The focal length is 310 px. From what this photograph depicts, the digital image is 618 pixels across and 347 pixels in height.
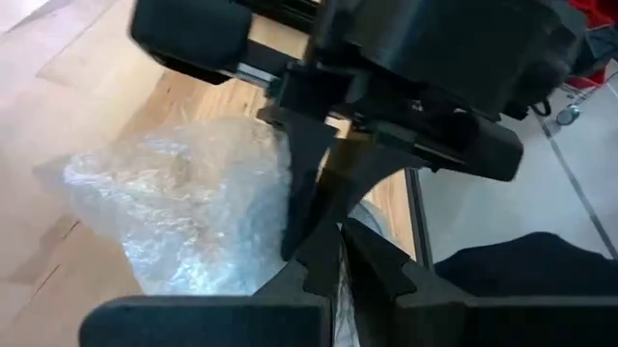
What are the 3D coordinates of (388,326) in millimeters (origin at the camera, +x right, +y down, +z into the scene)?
(15, 30, 62)

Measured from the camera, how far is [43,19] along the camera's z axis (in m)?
0.329

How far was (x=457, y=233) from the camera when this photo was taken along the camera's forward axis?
1432 millimetres

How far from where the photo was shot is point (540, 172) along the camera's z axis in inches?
77.83

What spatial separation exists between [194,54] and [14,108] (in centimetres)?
25.9

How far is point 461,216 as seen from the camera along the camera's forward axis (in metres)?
1.504

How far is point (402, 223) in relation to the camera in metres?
0.346

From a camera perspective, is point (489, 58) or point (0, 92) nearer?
point (489, 58)

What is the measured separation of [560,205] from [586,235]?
201mm

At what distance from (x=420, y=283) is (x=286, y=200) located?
0.098 m

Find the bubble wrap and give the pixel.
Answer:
(217, 217)

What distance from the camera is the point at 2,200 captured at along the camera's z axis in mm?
221

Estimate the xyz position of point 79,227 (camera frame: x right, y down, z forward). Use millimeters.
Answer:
(-172, 38, 230)

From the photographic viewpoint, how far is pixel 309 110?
14.2cm

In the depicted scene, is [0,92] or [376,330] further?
[0,92]

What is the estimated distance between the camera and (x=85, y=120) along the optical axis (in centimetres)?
27.9

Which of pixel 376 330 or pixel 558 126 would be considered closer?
pixel 376 330

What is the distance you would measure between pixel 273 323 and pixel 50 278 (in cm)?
24.7
